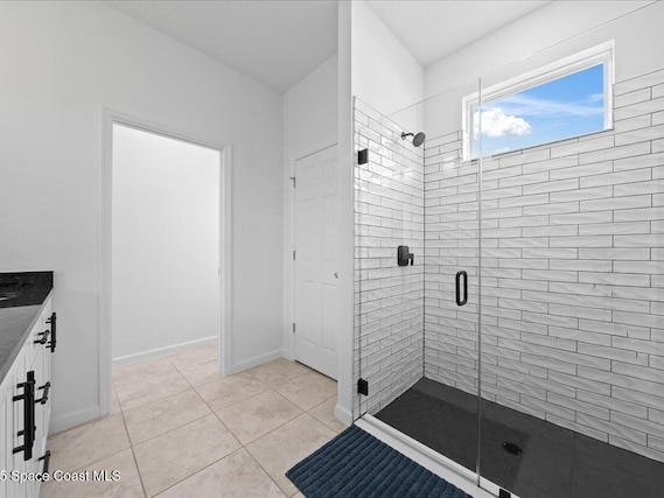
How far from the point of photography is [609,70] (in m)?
1.59

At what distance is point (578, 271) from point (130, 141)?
4030 millimetres

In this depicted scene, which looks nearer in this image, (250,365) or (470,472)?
(470,472)

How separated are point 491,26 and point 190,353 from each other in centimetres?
411

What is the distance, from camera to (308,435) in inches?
67.3

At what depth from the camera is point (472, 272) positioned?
1.92 meters

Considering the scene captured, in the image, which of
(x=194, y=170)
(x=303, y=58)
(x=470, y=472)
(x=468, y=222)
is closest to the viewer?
(x=470, y=472)

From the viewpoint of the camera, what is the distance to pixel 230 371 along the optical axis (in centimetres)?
255

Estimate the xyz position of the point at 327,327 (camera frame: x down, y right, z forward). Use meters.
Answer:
(0.72, -0.04, 2.54)

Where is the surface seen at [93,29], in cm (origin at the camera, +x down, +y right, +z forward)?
(-151, -164, 193)

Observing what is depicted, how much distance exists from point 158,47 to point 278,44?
0.94m

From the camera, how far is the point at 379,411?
6.26 ft

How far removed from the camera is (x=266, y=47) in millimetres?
2365

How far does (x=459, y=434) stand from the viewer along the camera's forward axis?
5.33 feet

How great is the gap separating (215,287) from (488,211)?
123 inches

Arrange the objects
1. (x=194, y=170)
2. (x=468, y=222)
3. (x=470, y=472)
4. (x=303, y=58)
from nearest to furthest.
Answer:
(x=470, y=472)
(x=468, y=222)
(x=303, y=58)
(x=194, y=170)

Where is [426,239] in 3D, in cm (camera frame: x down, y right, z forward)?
(-7, 75, 215)

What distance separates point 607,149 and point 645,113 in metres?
0.21

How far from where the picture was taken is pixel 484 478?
4.39ft

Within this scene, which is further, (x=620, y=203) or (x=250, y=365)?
(x=250, y=365)

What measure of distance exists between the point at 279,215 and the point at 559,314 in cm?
248

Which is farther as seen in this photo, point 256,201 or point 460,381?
point 256,201

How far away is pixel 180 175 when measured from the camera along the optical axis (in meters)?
3.23
